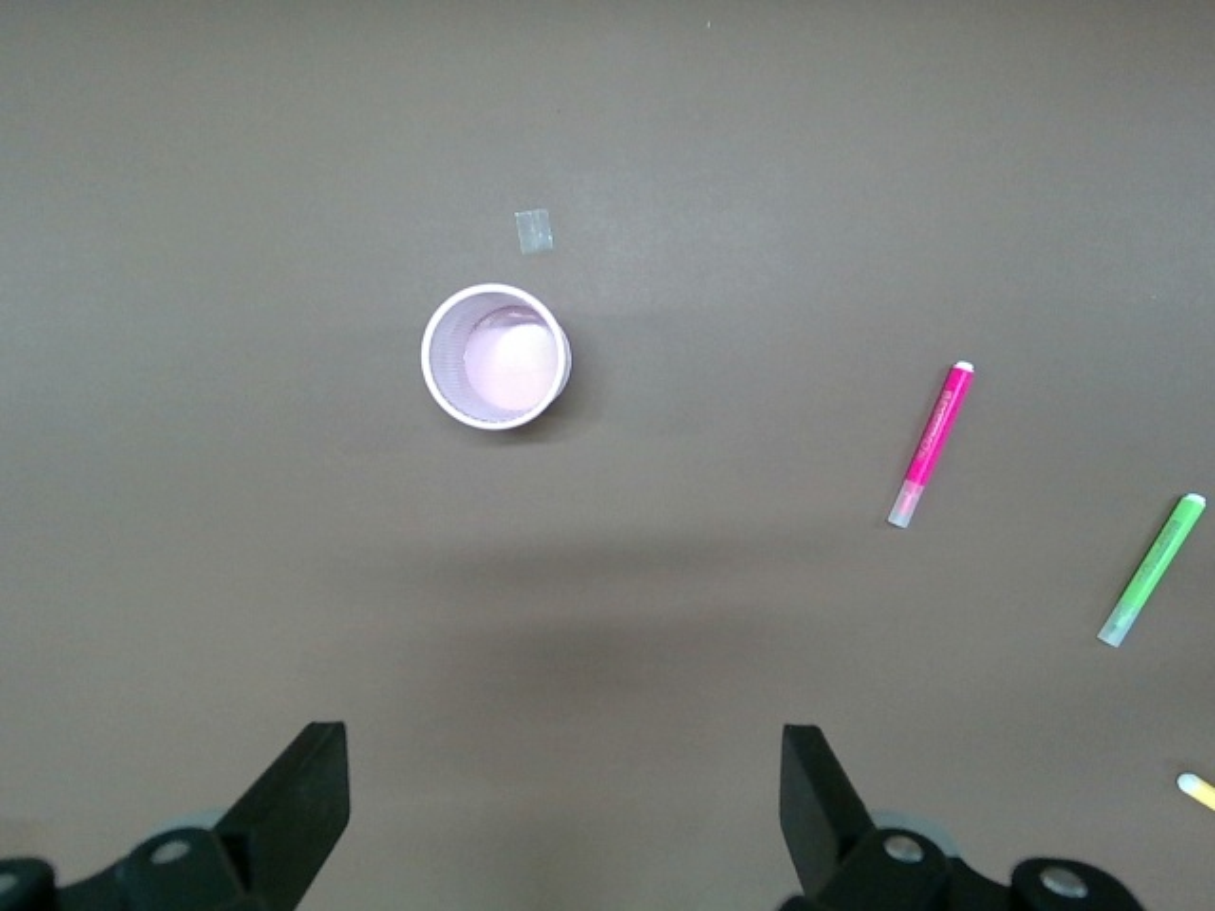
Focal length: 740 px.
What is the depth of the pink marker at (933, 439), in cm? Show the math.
Physical size ≈ 12.8 cm
Endpoints: (898, 524), (966, 363)
Apparent size = √((966 - 898)² + (524 - 363)²) = 175 px
Distance from the camera = focal length · physical size / apparent size = 740 · 12.8 / 175 = 54.1 cm
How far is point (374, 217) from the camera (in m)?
0.529
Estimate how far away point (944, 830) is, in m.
0.588
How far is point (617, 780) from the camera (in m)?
0.585
